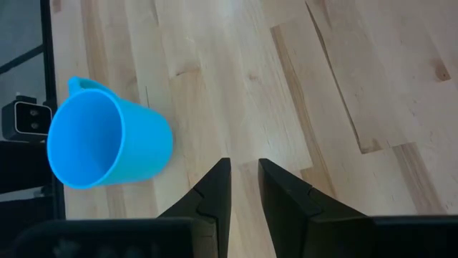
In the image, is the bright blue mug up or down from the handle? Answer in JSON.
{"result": "down"}
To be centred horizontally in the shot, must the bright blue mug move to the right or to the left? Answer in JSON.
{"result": "right"}
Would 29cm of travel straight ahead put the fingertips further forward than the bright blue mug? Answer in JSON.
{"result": true}
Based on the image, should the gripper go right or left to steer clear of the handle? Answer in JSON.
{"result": "right"}
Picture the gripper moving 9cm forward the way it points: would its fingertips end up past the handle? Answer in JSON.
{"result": false}
